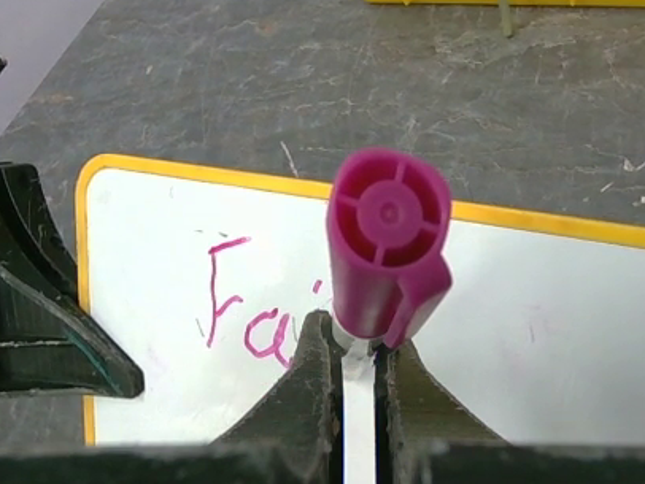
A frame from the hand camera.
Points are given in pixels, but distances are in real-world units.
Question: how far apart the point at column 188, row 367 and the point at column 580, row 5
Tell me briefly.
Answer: roughly 33.6 centimeters

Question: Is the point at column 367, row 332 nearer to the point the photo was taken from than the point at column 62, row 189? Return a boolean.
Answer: true

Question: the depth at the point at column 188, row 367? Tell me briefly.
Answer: I'd say 25.9 centimeters.

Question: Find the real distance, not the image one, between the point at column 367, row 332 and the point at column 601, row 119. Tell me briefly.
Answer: About 31.9 centimeters, straight-line.

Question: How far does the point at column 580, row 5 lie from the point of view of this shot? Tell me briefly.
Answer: 39.7 centimeters from the camera.

